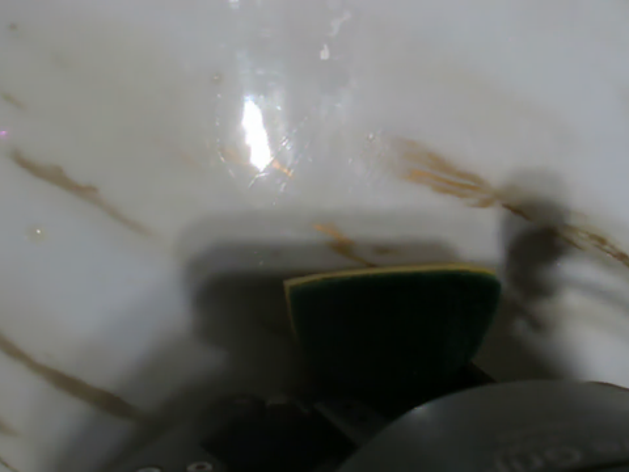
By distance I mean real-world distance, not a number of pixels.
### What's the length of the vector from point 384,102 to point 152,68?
~8.1 cm

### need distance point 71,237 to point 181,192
~4.1 cm

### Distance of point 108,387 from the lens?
~20.6 cm

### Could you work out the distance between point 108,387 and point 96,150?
~8.3 cm

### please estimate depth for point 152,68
~20.1 cm

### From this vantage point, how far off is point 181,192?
~20.5 cm

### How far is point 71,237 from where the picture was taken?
~20.1 cm

